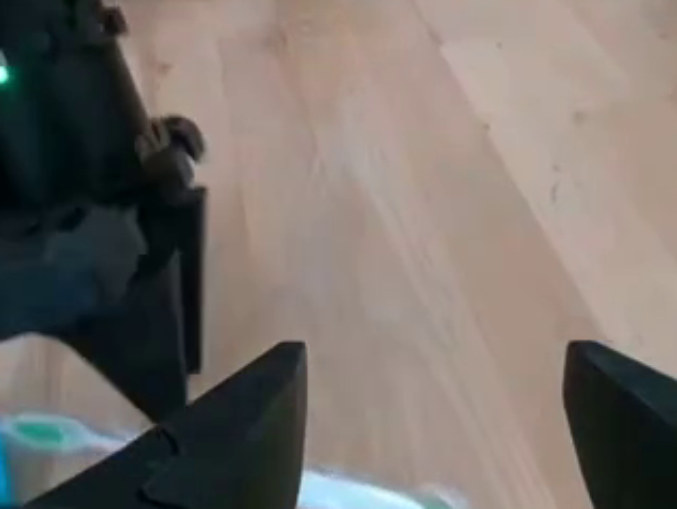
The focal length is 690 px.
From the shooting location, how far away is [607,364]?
0.092 m

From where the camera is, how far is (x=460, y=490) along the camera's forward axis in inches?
9.88

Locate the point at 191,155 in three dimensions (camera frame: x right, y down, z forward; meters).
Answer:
(-0.063, -0.043, 0.299)

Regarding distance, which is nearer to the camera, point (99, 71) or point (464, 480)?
point (99, 71)

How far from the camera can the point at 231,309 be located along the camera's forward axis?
0.328m

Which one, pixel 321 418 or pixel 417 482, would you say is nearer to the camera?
pixel 417 482

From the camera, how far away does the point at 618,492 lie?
0.282 ft

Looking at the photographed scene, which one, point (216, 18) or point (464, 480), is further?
point (216, 18)

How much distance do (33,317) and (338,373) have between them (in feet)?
0.500

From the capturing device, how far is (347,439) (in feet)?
0.895

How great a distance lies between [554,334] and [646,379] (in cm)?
20.9

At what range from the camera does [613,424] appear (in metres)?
0.087

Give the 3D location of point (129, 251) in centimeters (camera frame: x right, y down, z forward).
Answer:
(-5.5, -0.1, 18.4)

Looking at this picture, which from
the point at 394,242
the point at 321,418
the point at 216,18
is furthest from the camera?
the point at 216,18

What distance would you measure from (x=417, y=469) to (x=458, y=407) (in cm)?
3.0

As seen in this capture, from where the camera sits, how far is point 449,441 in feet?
0.868

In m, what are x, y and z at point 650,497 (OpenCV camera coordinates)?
(0.036, 0.028, 0.078)

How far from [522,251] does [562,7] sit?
22.2cm

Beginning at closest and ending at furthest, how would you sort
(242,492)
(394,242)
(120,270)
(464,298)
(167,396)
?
(242,492)
(120,270)
(167,396)
(464,298)
(394,242)

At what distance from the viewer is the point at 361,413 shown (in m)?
0.280

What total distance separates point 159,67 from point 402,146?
20.5 centimetres

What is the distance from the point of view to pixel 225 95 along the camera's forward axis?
45.1cm

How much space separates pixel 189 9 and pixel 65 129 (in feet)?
1.178
